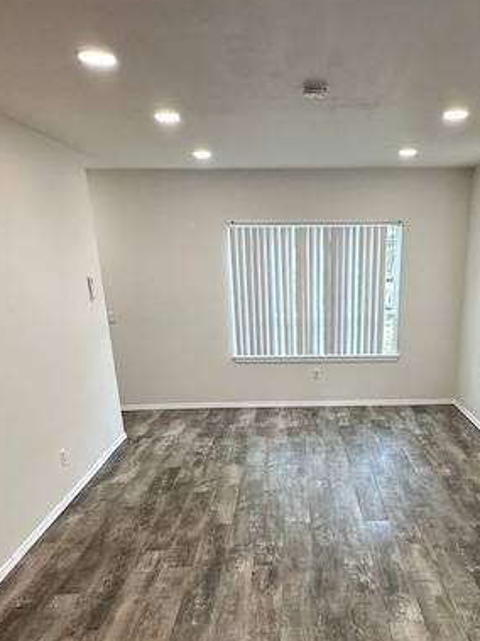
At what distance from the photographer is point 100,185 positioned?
20.7ft

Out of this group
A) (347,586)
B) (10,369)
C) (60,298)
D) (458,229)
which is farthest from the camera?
(458,229)

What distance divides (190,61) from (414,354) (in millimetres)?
4263

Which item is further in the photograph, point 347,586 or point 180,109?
point 180,109

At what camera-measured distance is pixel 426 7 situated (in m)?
2.01

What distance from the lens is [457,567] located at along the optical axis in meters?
2.63

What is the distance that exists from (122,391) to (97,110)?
3.50 metres

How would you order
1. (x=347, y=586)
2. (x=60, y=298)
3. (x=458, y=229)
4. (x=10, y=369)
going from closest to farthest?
(x=347, y=586)
(x=10, y=369)
(x=60, y=298)
(x=458, y=229)

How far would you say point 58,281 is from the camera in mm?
4262

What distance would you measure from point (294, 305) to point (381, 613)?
13.7 ft

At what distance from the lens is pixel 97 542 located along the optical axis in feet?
10.8

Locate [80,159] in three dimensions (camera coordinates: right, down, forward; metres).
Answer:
(-1.18, -1.10, 5.02)

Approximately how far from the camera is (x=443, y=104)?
324 centimetres

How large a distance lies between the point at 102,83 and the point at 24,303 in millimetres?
1363

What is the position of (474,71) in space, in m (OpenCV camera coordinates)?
(1.04, -1.01, 2.66)

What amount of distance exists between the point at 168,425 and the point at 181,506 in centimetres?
209

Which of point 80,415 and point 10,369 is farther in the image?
point 80,415

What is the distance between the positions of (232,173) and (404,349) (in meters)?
2.51

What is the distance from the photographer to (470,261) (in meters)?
5.76

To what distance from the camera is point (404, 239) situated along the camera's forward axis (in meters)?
5.98

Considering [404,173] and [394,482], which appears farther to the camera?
[404,173]

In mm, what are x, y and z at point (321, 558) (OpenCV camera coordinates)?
(462, 1361, 2854)

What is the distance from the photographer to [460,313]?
19.5 feet
